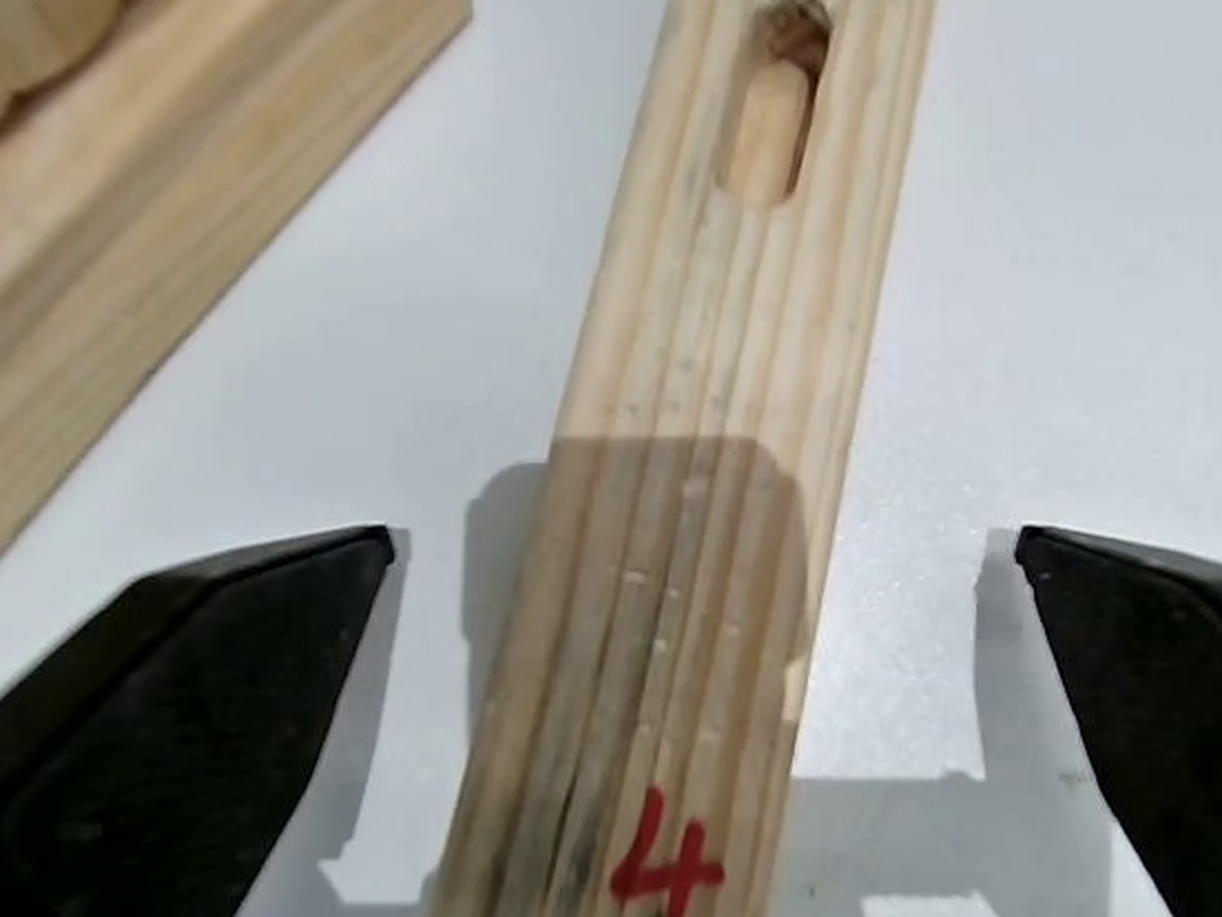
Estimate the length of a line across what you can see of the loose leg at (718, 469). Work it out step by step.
Real size ≈ 4.0 cm
Edges: (553, 438), (840, 492)
Apparent size = sqrt((840 - 553)^2 + (492 - 438)^2) = 292 px
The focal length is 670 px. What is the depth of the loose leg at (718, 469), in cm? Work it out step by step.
Distance from the camera = focal length * real size / apparent size = 670 * 4.0 / 292 = 9.2 cm
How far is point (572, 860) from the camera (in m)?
0.079
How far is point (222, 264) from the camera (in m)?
0.115
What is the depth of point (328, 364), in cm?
11.3
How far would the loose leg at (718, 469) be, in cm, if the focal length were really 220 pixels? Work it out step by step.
Distance from the camera = focal length * real size / apparent size = 220 * 4.0 / 292 = 3.0 cm
